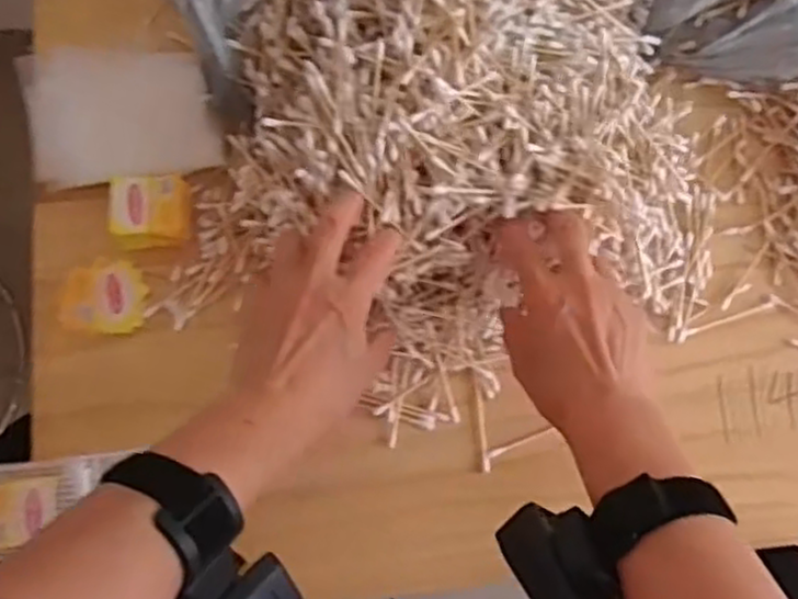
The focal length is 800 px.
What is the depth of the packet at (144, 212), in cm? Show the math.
Opposite edges: (107, 211), (190, 211)
Real span ≈ 5.6 cm
Span in pixels = 190 - 107 = 83 px
Depth = focal length · real span / span in pixels = 800 · 5.6 / 83 = 54.0 cm
